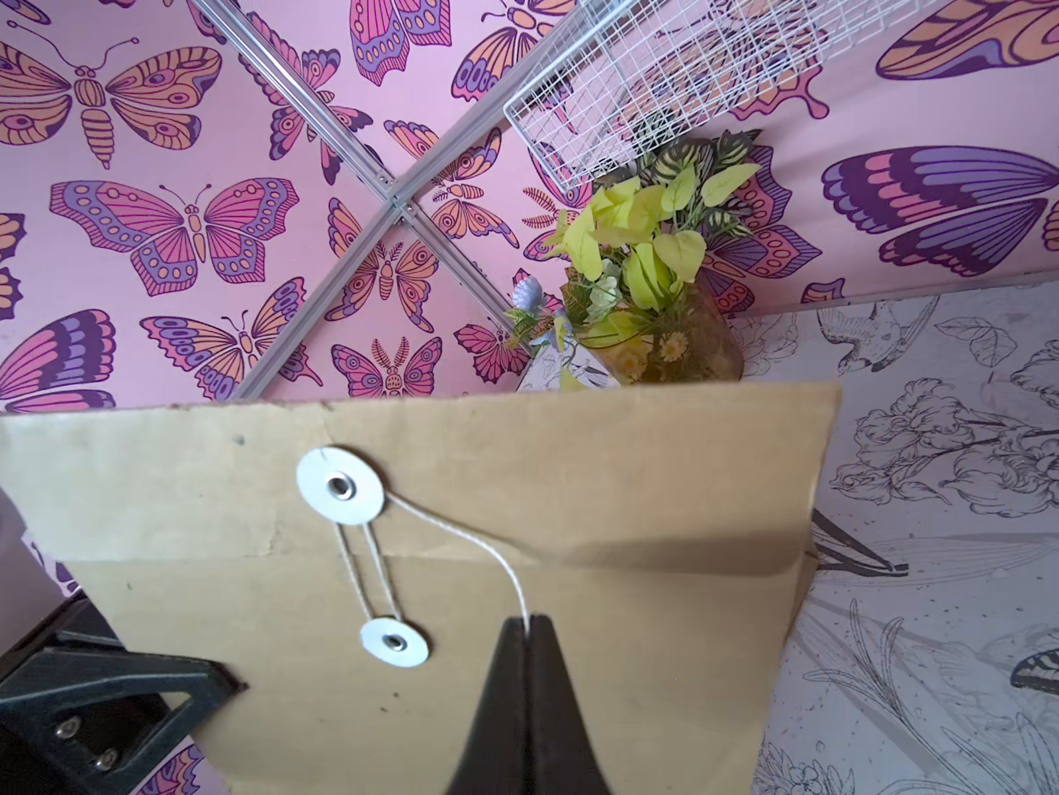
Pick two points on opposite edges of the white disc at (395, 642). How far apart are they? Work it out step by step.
Real size ≈ 2.3 cm
Endpoints: (361, 629), (428, 656)
Size in the image = √((428 − 361)² + (656 − 629)²) = 72 px
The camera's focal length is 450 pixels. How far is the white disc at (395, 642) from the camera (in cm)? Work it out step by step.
Depth = focal length × real size / size in the image = 450 × 2.3 / 72 = 14.4 cm
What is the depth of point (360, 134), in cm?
76.6
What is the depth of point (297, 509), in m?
0.12
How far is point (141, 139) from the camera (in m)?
0.64
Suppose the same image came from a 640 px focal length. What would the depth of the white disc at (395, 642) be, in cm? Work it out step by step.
Depth = focal length × real size / size in the image = 640 × 2.3 / 72 = 20.4 cm
